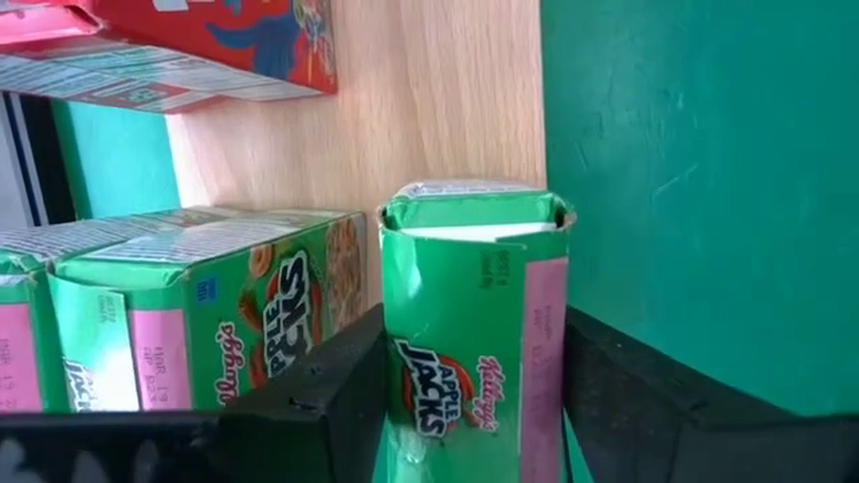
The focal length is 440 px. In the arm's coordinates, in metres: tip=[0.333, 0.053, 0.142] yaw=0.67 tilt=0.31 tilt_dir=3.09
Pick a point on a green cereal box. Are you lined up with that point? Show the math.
Green cereal box: at (473, 235)
Going straight down, the gripper lands at: (473, 321)
Gap right in the picture ≈ 0.003 m
Gap up in the picture ≈ 0.025 m
Picture right, in the arm's axes = (cos(yaw), sin(yaw)) = (cos(0.67), sin(0.67)) = (0.784, 0.621)
Picture up, in the arm's axes = (-sin(yaw), cos(yaw)) = (-0.621, 0.784)
Move = gap right × picture right + gap up × picture up = 0.003 × (0.784, 0.621) + 0.025 × (-0.621, 0.784) = (-0.013, 0.021) m
New position = tip + move = (0.333, 0.053) + (-0.013, 0.021) = (0.320, 0.074) m
Length of the move = √((-0.013)² + 0.021²) = 0.025 m
Lined up (within 0.02 m)? 0.025 ≥ 0.02, so no
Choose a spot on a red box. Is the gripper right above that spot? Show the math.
Red box: at (156, 55)
Going straight down, the gripper lands at: (473, 321)
Gap right in the picture ≈ -0.086 m
Gap up in the picture ≈ 0.070 m
Picture right, in the arm's axes = (cos(yaw), sin(yaw)) = (cos(0.67), sin(0.67)) = (0.784, 0.621)
Picture up, in the arm's axes = (-sin(yaw), cos(yaw)) = (-0.621, 0.784)
Move = gap right × picture right + gap up × picture up = -0.086 × (0.784, 0.621) + 0.070 × (-0.621, 0.784) = (-0.111, 0.001) m
New position = tip + move = (0.333, 0.053) + (-0.111, 0.001) = (0.222, 0.054) m
Length of the move = √((-0.111)² + 0.001²) = 0.111 m
Lined up (within 0.02 m)? 0.111 ≥ 0.02, so no
